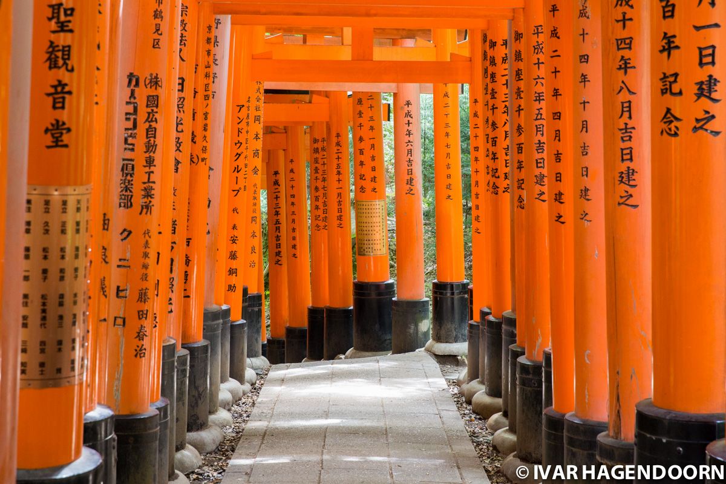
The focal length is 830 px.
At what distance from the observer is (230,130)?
7.89 metres

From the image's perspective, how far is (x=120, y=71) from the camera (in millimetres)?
4113

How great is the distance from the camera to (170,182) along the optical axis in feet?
14.8

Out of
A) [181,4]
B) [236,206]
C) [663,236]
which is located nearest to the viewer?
[663,236]

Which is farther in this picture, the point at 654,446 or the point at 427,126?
the point at 427,126

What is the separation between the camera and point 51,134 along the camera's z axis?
2613 mm

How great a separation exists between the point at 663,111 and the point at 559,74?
167 cm

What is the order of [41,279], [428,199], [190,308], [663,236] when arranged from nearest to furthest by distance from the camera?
[41,279] < [663,236] < [190,308] < [428,199]

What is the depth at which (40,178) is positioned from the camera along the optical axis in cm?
262

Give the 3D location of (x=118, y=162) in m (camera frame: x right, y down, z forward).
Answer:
(-1.21, -0.39, 4.12)

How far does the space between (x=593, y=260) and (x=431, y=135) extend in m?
15.6

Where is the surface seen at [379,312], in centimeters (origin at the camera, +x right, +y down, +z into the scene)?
(21, 92, 1080)

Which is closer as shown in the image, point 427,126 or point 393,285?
point 393,285

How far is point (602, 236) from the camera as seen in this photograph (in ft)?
13.6

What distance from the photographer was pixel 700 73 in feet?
9.94

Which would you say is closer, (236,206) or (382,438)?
(382,438)

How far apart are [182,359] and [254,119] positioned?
4.34m

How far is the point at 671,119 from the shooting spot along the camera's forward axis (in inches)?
120

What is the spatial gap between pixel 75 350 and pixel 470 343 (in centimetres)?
582

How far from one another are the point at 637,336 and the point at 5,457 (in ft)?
8.62

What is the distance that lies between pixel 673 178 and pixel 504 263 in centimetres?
405

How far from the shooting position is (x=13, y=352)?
2260 mm

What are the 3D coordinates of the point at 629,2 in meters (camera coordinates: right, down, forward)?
(1.18, -1.06, 3.69)
